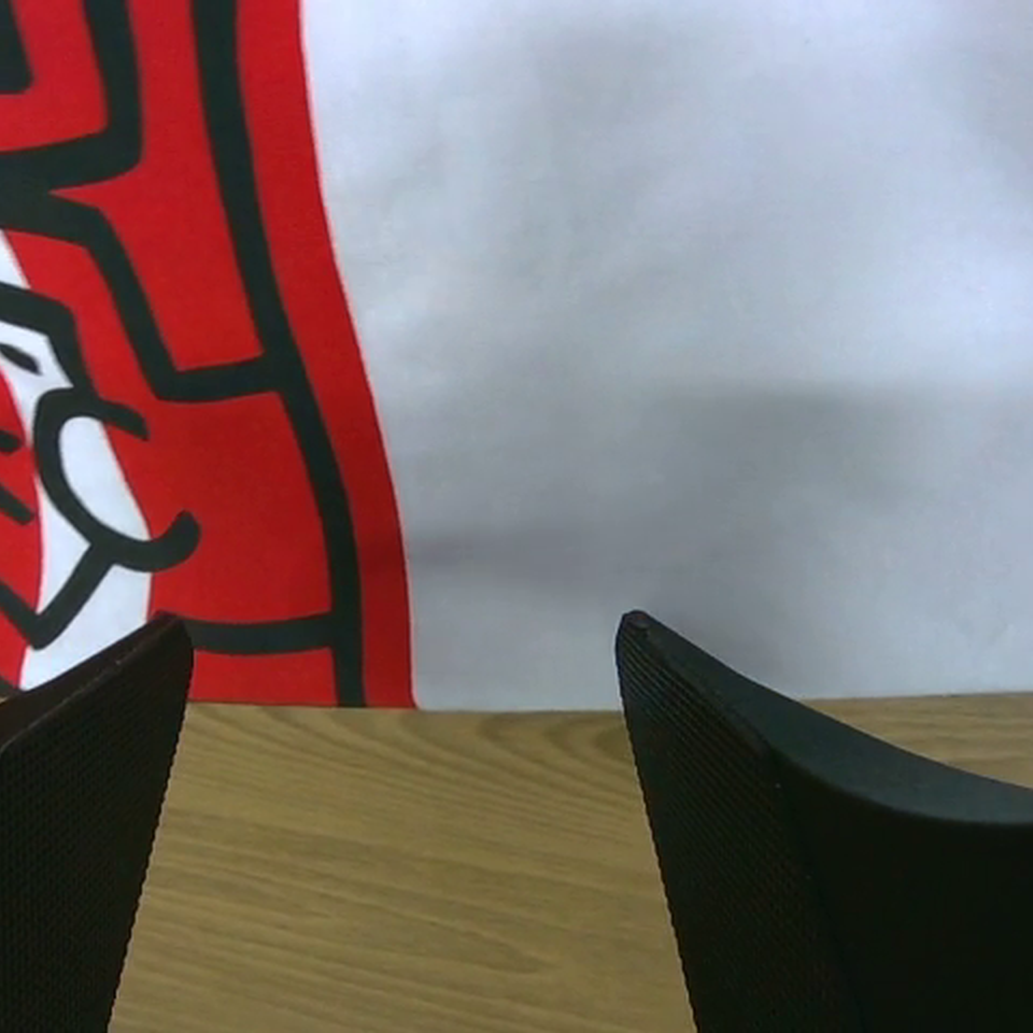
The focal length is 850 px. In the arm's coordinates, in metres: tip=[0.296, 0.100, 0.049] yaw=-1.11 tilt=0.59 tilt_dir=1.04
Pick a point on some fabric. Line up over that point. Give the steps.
Fabric: at (399, 343)
Where the gripper would land: (434, 586)
Offset right in the picture: about -0.003 m
Offset up in the picture: about 0.048 m
Picture right, in the arm's axes = (cos(yaw), sin(yaw)) = (cos(-1.11), sin(-1.11)) = (0.445, -0.896)
Picture up, in the arm's axes = (-sin(yaw), cos(yaw)) = (0.896, 0.445)
Move = offset right * picture right + offset up * picture up = -0.003 * (0.445, -0.896) + 0.048 * (0.896, 0.445) = (0.042, 0.024) m
Goal = tip + move = (0.296, 0.100) + (0.042, 0.024) = (0.338, 0.124) m
Length of the move = sqrt(0.042^2 + 0.024^2) = 0.048 m
Lined up before the move (within 0.02 m)? 0.048 >= 0.02, so no
